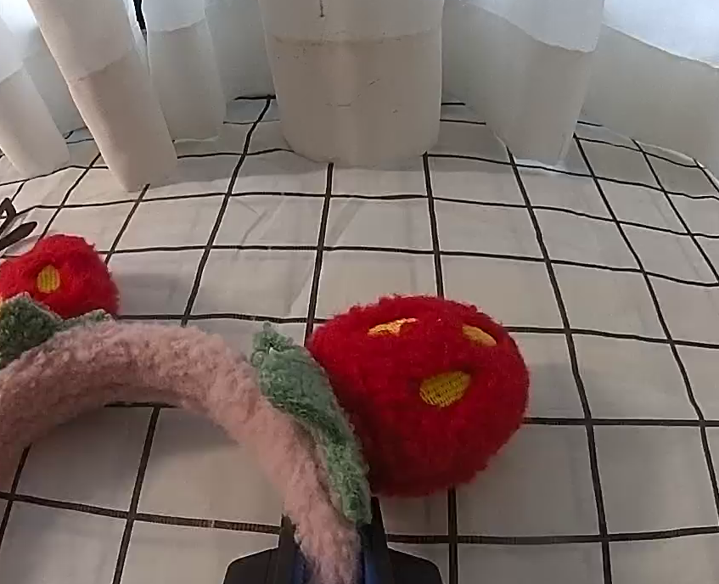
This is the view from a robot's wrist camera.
more distant of the surface at (190, 212) / the pink fuzzy headband seen at (123, 378): The surface at (190, 212).
more distant of the surface at (248, 415) / the surface at (570, 71): The surface at (570, 71).
more distant of the surface at (676, 268) / the surface at (655, 133): The surface at (655, 133).
